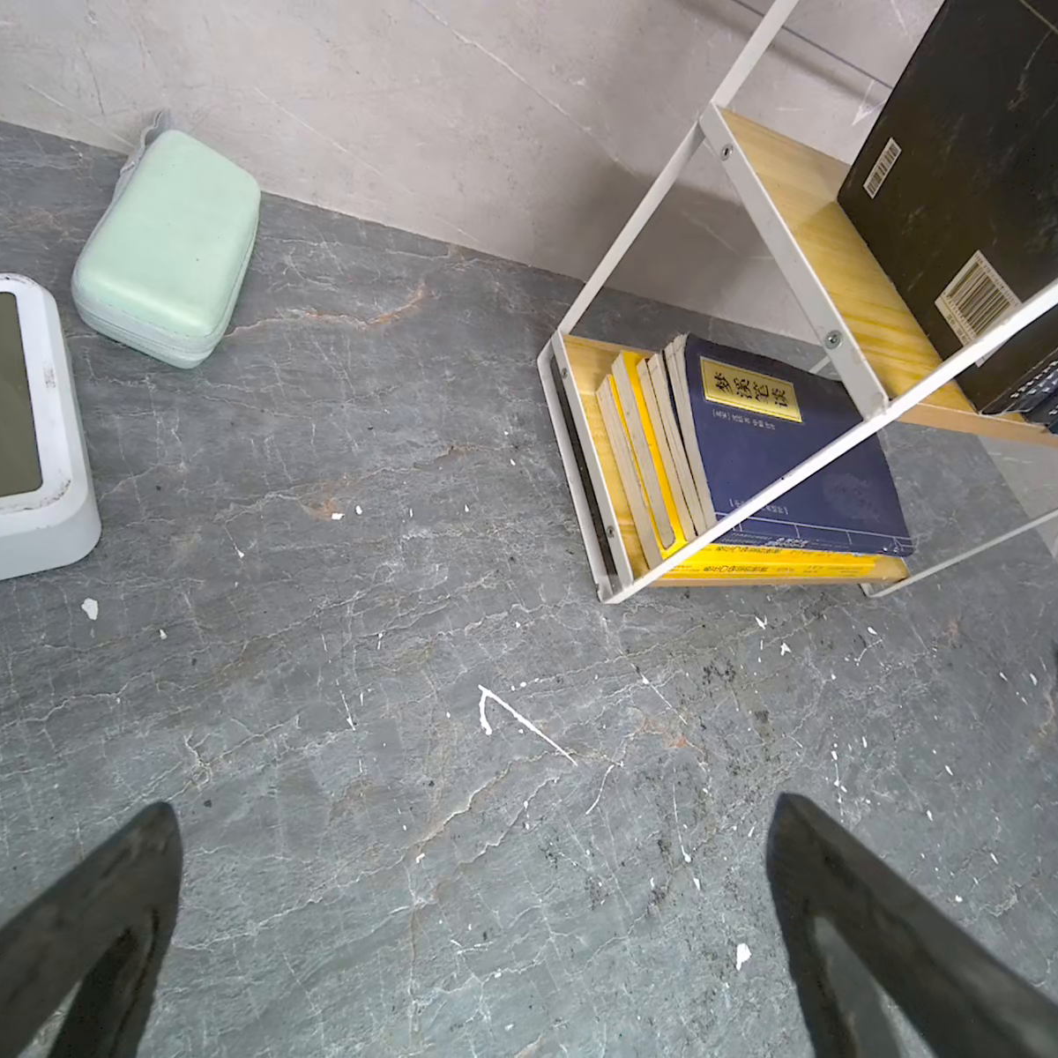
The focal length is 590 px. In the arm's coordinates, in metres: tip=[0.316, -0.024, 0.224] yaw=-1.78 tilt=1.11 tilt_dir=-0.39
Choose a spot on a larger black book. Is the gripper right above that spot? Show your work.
Larger black book: at (1057, 112)
Spot straight below the gripper: (302, 914)
Error right in the image ≈ 0.208 m
Error up in the image ≈ 0.229 m
Image right, in the arm's axes = (cos(yaw), sin(yaw)) = (cos(-1.78), sin(-1.78)) = (-0.208, -0.978)
Image up, in the arm's axes = (-sin(yaw), cos(yaw)) = (0.978, -0.208)
Move = error right × image right + error up × image up = 0.208 × (-0.208, -0.978) + 0.229 × (0.978, -0.208) = (0.181, -0.251) m
New position = tip + move = (0.316, -0.024) + (0.181, -0.251) = (0.497, -0.275) m
Length of the move = √(0.181² + (-0.251)²) = 0.309 m
Lined up (within 0.02 m)? 0.309 ≥ 0.02, so no
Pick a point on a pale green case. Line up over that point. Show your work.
Pale green case: at (158, 273)
Spot straight below the gripper: (302, 914)
Error right in the image ≈ -0.133 m
Error up in the image ≈ 0.279 m
Image right, in the arm's axes = (cos(yaw), sin(yaw)) = (cos(-1.78), sin(-1.78)) = (-0.208, -0.978)
Image up, in the arm's axes = (-sin(yaw), cos(yaw)) = (0.978, -0.208)
Move = error right × image right + error up × image up = -0.133 × (-0.208, -0.978) + 0.279 × (0.978, -0.208) = (0.301, 0.072) m
New position = tip + move = (0.316, -0.024) + (0.301, 0.072) = (0.617, 0.048) m
Length of the move = √(0.301² + 0.072²) = 0.309 m
Lined up before the move (within 0.02 m)? 0.309 ≥ 0.02, so no
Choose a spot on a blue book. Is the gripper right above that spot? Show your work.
Blue book: at (757, 413)
Spot straight below the gripper: (302, 914)
Error right in the image ≈ 0.249 m
Error up in the image ≈ 0.268 m
Image right, in the arm's axes = (cos(yaw), sin(yaw)) = (cos(-1.78), sin(-1.78)) = (-0.208, -0.978)
Image up, in the arm's axes = (-sin(yaw), cos(yaw)) = (0.978, -0.208)
Move = error right × image right + error up × image up = 0.249 × (-0.208, -0.978) + 0.268 × (0.978, -0.208) = (0.210, -0.299) m
New position = tip + move = (0.316, -0.024) + (0.210, -0.299) = (0.526, -0.323) m
Length of the move = √(0.210² + (-0.299)²) = 0.365 m
Lined up (within 0.02 m)? 0.365 ≥ 0.02, so no
